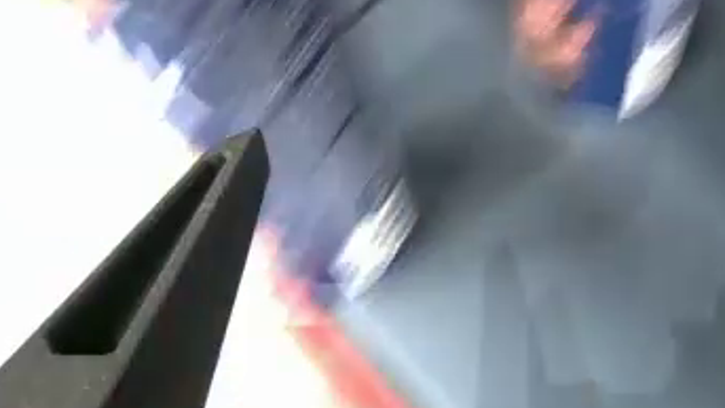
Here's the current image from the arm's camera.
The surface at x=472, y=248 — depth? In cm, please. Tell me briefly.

Seen from the camera, the surface at x=472, y=248 lies at a depth of 25.5 cm.

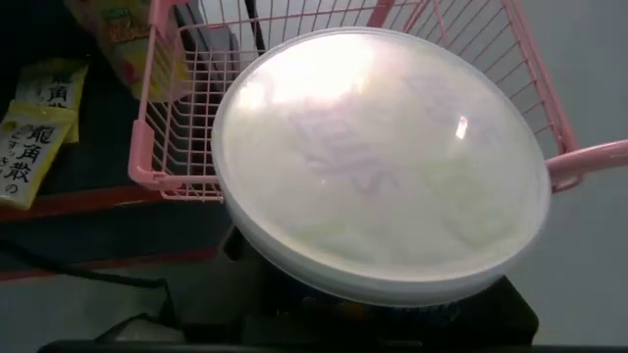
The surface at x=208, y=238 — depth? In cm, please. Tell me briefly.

Seen from the camera, the surface at x=208, y=238 lies at a depth of 94.7 cm.

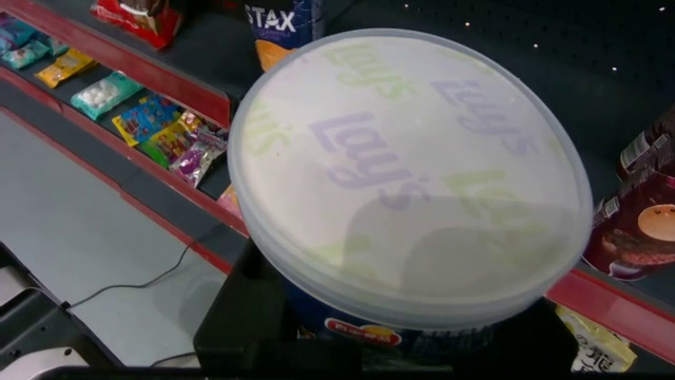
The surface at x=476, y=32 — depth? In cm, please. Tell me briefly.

Seen from the camera, the surface at x=476, y=32 lies at a depth of 50.7 cm.

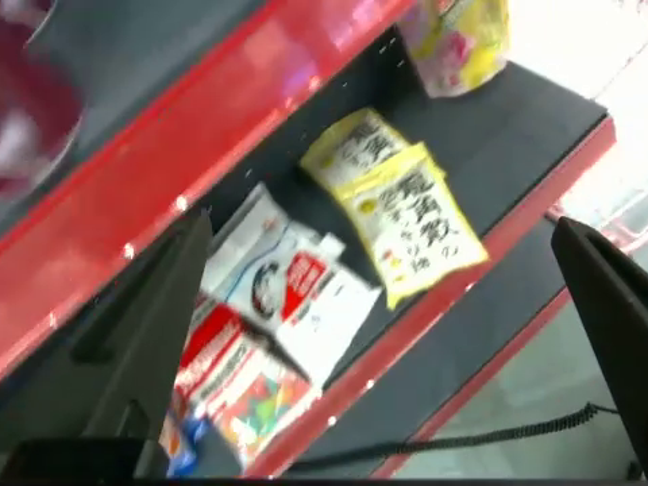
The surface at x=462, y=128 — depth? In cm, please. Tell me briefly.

Seen from the camera, the surface at x=462, y=128 lies at a depth of 62.0 cm.

